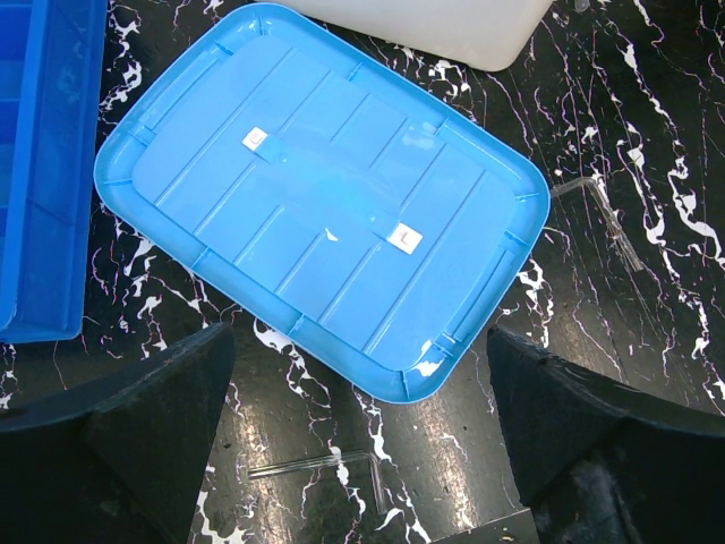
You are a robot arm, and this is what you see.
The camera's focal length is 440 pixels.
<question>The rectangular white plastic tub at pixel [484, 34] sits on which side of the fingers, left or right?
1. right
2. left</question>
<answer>1</answer>
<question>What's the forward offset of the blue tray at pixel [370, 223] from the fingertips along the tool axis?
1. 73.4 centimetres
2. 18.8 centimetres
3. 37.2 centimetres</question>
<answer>2</answer>
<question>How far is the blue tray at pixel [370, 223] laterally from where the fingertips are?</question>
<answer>right 0.6 centimetres</answer>
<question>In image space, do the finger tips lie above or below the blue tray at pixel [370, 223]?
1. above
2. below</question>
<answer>2</answer>
